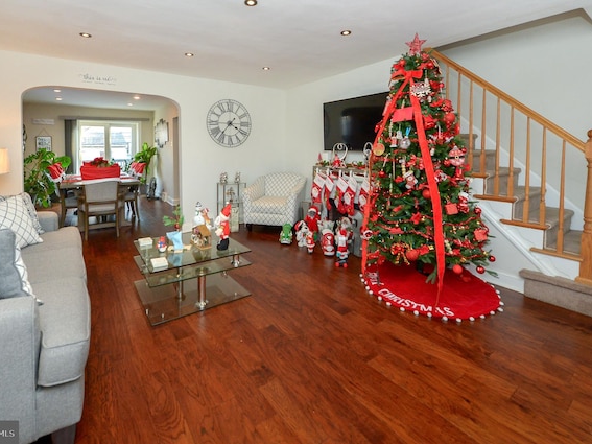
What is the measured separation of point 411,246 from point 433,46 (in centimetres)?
229

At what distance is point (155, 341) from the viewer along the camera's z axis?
215cm

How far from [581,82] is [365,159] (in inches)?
85.2

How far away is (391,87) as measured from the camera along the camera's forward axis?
3.02 m

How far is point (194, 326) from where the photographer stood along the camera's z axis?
2.34 m

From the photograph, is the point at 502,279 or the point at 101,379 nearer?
the point at 101,379

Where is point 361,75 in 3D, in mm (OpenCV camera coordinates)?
(839, -1882, 4422)

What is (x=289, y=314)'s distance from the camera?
8.34 ft

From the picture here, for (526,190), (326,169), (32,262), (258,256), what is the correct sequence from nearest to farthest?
(32,262)
(526,190)
(258,256)
(326,169)

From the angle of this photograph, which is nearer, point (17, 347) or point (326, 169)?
point (17, 347)

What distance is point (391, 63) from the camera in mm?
4039

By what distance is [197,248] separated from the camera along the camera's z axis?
2790 millimetres

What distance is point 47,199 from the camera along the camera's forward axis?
14.7 ft

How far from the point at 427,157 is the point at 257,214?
113 inches

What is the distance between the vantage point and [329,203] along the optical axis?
452cm

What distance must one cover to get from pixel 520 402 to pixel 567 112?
10.3ft

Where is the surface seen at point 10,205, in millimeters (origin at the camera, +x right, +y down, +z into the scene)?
(-2148, -126, 2466)

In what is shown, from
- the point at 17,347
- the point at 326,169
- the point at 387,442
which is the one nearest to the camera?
the point at 17,347

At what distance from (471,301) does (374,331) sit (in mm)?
976

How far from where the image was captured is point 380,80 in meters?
4.20

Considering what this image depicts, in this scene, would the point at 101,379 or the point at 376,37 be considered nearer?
the point at 101,379

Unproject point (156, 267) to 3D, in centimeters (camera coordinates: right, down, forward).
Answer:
(-100, 33, 237)

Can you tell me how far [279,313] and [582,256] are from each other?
2.34 meters
